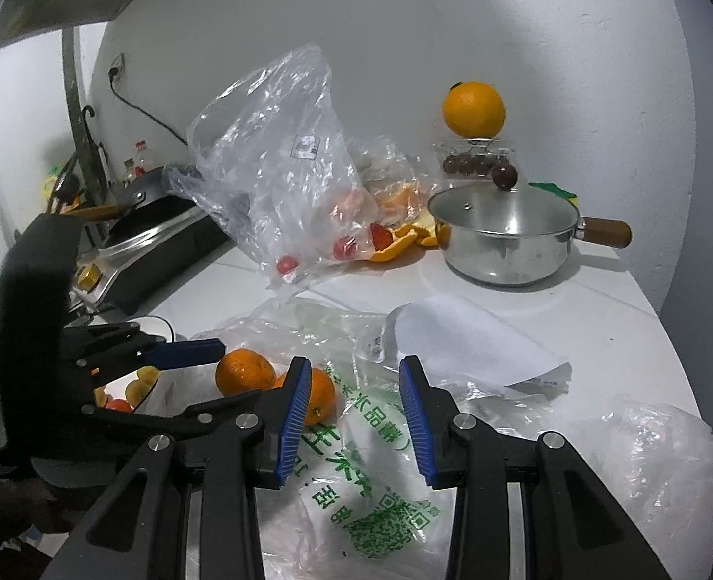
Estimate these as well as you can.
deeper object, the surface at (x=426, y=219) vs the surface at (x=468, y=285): the surface at (x=426, y=219)
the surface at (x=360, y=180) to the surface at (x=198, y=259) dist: 12.6 inches
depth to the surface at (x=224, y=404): 5.5 inches
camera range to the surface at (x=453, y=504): 4.6 inches
